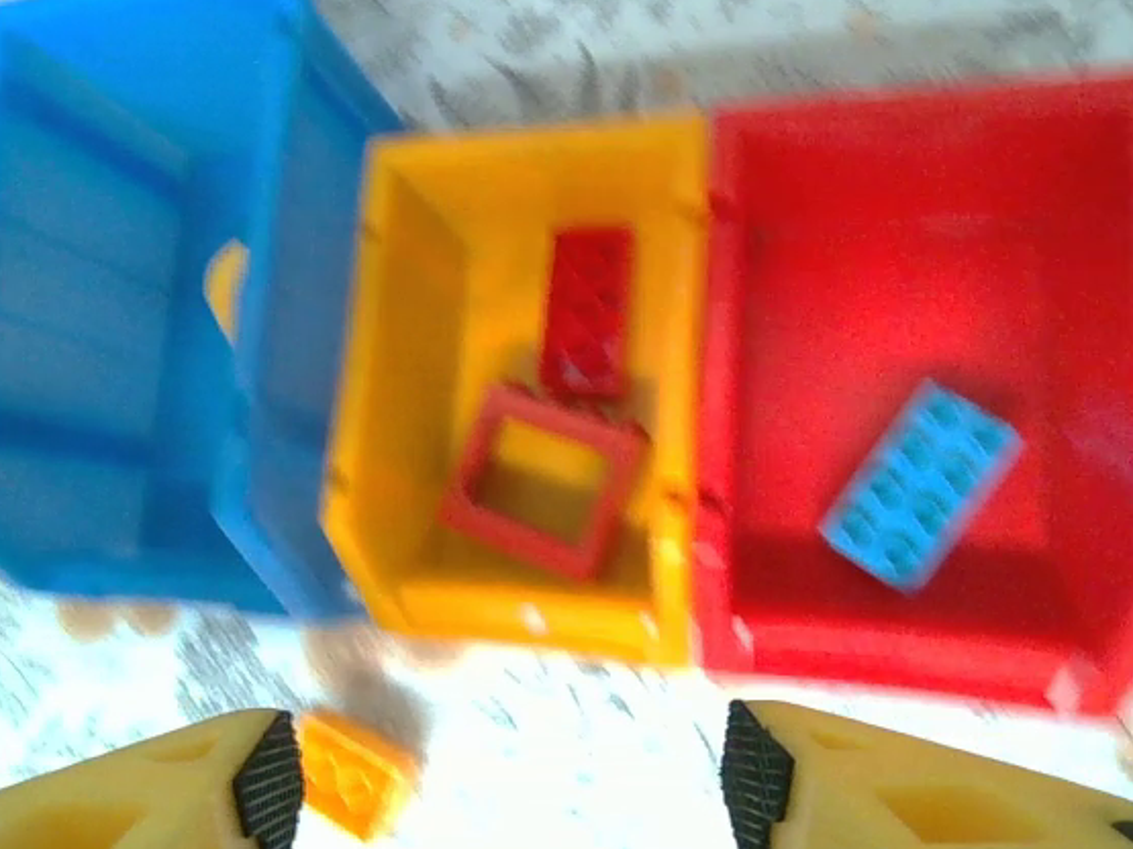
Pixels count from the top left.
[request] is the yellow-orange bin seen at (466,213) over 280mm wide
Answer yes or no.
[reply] No
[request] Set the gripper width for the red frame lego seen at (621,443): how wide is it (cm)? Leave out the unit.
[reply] 6.4
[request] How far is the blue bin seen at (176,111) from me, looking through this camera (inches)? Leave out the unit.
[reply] 14.6
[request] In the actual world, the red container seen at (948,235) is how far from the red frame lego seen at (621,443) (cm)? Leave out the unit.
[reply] 14.3
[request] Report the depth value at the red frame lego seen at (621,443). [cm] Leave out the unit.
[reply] 28.5
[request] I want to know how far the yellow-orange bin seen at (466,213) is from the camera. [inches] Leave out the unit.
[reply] 12.5
